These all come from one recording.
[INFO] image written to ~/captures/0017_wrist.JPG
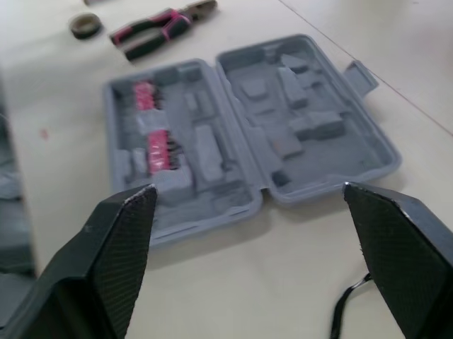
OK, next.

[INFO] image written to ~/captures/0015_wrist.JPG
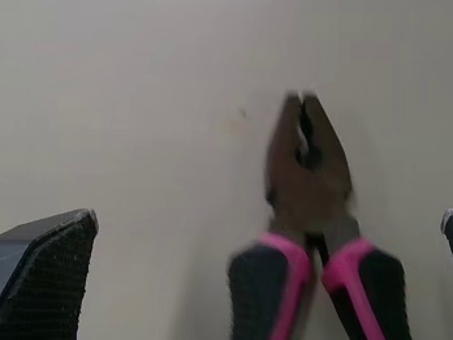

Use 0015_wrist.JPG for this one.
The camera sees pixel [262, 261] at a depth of 5.4 inches.
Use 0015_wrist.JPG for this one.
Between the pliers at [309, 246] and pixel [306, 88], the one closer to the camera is the pliers at [309, 246].
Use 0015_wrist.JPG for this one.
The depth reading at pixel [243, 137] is 6.9 inches.
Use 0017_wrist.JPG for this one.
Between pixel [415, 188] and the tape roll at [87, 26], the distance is 17.4 inches.
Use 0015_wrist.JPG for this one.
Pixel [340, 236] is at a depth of 5.6 inches.
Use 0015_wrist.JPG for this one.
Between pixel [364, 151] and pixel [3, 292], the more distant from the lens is pixel [364, 151].
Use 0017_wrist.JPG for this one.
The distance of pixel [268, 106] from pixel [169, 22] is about 7.8 inches.
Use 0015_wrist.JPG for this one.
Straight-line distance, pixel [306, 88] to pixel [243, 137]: 1.3 inches.
